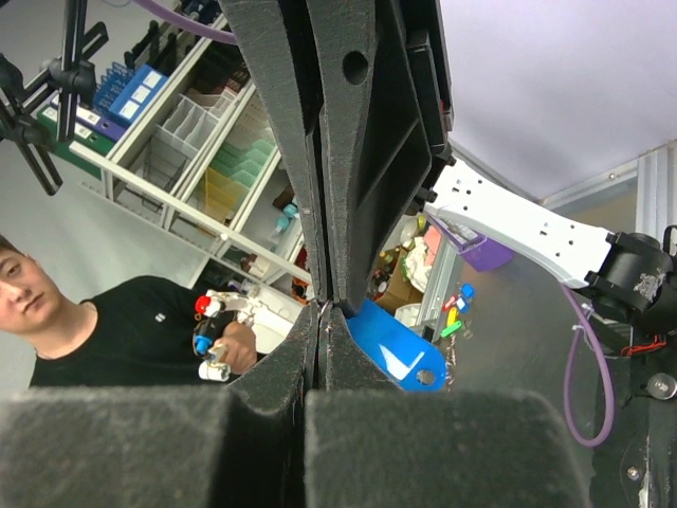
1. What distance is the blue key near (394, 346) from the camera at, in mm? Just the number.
146
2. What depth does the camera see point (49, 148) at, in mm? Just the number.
602
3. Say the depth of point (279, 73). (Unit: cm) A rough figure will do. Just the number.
13
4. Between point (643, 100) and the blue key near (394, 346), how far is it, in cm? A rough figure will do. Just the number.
65
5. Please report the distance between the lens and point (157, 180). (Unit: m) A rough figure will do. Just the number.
2.04
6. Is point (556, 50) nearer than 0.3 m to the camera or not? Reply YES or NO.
NO
